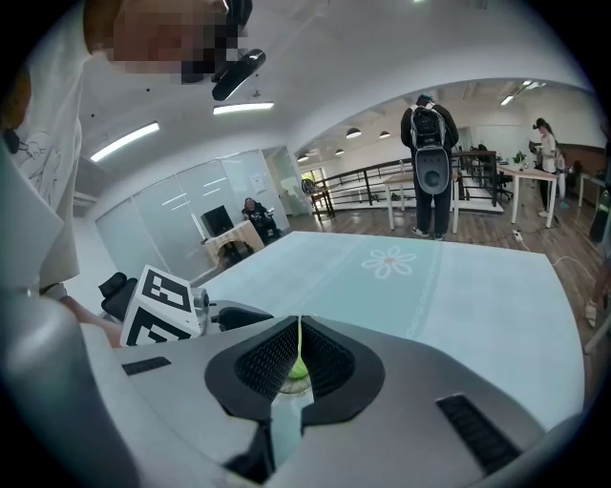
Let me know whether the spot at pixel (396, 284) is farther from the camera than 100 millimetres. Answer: Yes
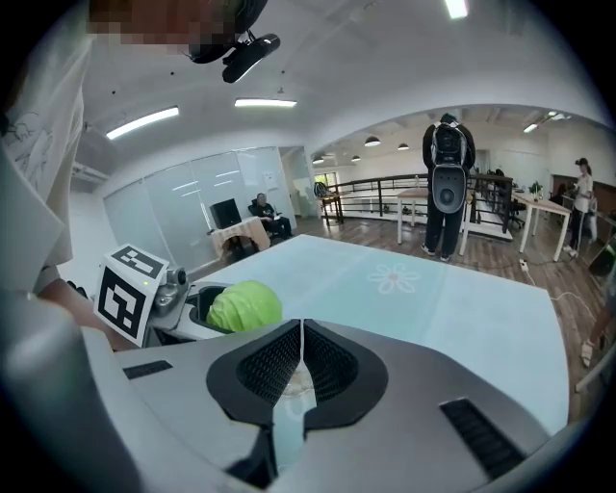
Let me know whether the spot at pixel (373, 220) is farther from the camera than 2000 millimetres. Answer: Yes
